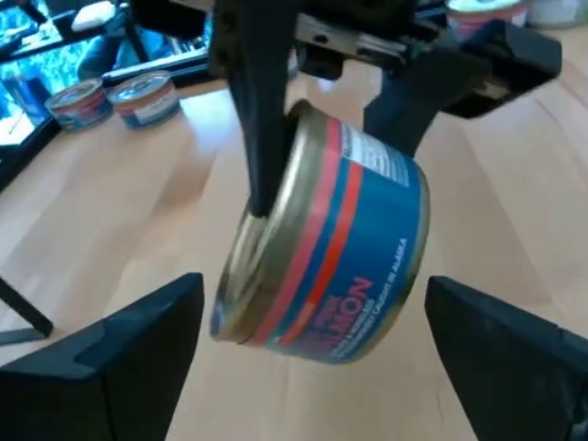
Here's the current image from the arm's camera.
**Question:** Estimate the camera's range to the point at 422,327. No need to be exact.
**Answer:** Looks like 22 cm.

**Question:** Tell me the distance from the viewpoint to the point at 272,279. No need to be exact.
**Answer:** 11 cm from the camera.

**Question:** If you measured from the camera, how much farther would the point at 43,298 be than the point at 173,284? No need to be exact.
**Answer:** 22 cm, approximately.

